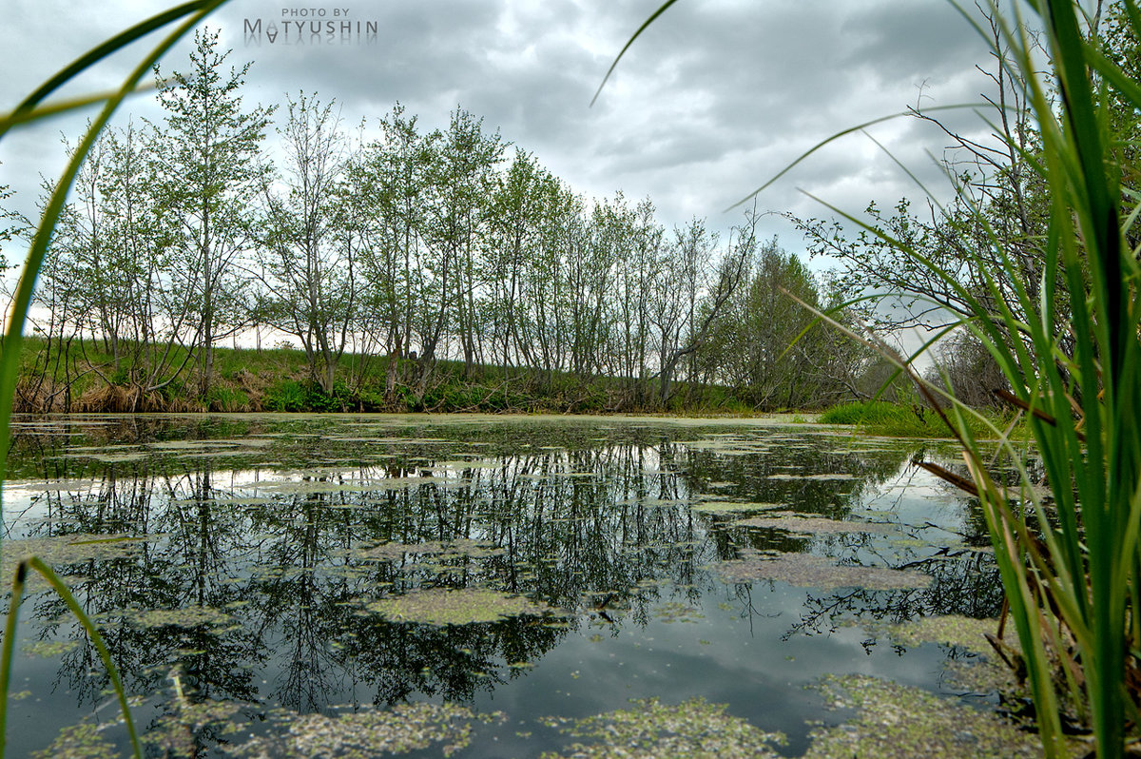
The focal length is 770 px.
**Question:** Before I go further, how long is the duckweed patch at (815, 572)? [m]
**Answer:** 0.90 metres.

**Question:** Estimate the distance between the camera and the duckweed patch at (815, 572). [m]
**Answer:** 3.29 metres.

